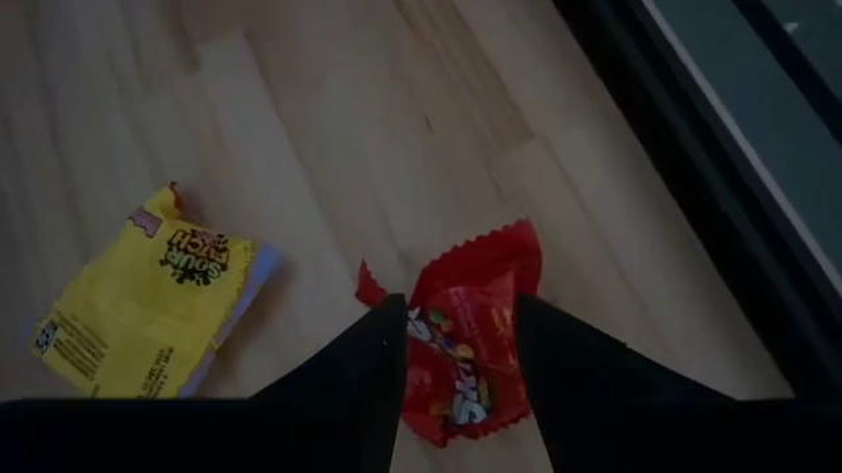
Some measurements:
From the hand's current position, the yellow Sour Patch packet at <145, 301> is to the left.
